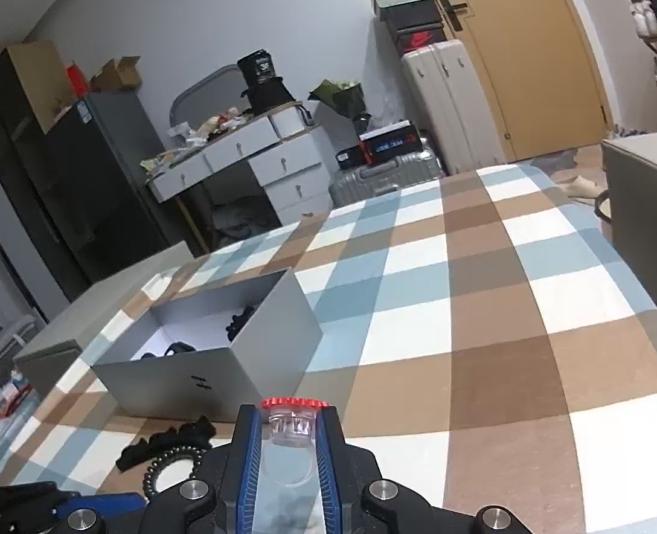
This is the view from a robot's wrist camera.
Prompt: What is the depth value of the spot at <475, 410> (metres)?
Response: 0.17 m

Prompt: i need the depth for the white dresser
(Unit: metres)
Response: 1.77 m

